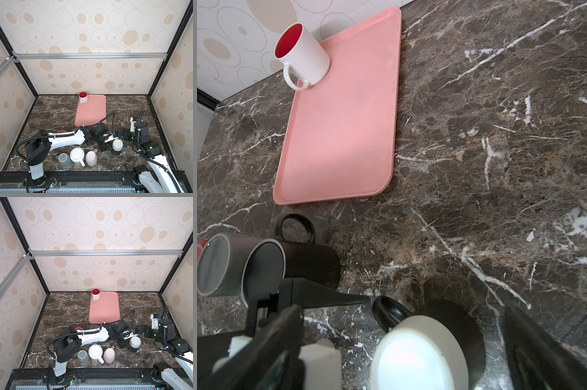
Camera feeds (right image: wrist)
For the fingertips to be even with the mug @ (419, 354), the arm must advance 0.03 metres.
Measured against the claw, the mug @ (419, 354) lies right.
